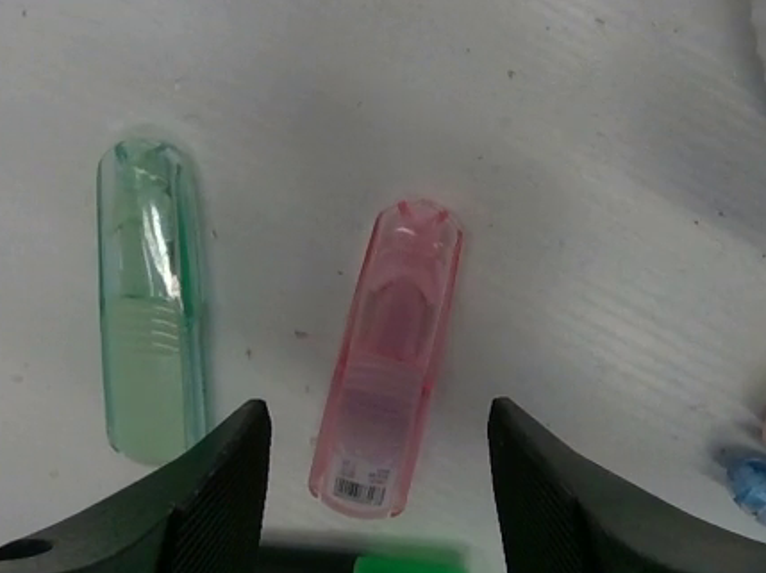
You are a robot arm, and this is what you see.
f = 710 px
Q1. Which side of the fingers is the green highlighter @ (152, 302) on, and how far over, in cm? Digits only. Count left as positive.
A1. 5.6

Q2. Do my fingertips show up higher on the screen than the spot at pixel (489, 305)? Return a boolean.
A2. False

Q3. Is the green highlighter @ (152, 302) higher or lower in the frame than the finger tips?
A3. Higher

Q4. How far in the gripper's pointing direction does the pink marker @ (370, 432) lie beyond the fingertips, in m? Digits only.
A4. 0.007

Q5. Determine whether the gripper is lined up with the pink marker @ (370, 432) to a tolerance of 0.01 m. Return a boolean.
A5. False

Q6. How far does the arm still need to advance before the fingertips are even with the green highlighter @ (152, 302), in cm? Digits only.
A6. 2.9

